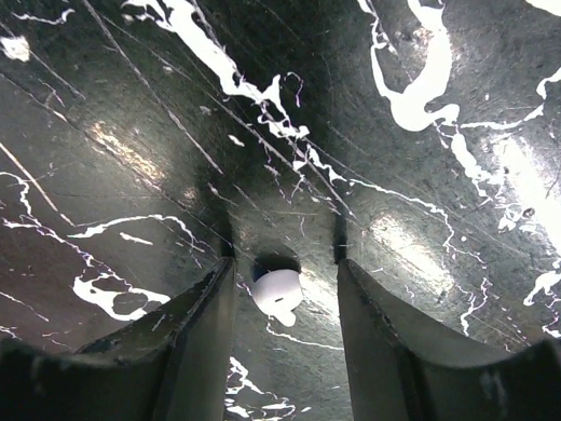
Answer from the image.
**Question:** Need the closer of point (368, 217) and point (104, 65) to the camera.
1: point (104, 65) 2: point (368, 217)
**Answer:** 1

**Question:** What is the depth value of point (79, 277)?
1: 7.7 centimetres 2: 15.4 centimetres 3: 30.7 centimetres
**Answer:** 2

**Question:** Report the depth value at point (496, 166).
1: 12.6 centimetres 2: 23.8 centimetres
**Answer:** 1

**Question:** How far into the scene is point (453, 4), counting from the camera?
1: 4.8 centimetres 2: 9.7 centimetres 3: 2.4 centimetres
**Answer:** 2

**Question:** Would you say point (355, 263) lies more than 10 centimetres from where the camera is?
1: No 2: Yes
**Answer:** 2

**Question:** How far into the scene is point (494, 18), counting from the camera?
1: 9.9 centimetres 2: 4.8 centimetres
**Answer:** 1

